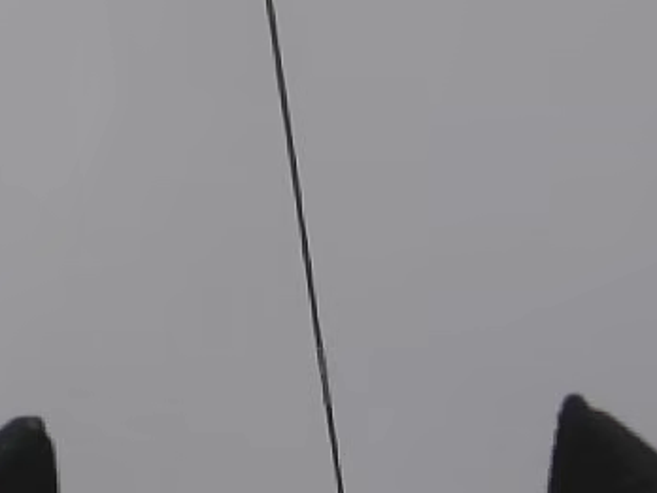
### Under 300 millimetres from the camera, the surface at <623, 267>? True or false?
False

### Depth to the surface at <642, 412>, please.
596 millimetres

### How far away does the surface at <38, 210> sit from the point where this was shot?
605 millimetres

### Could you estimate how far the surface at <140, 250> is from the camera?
604 millimetres

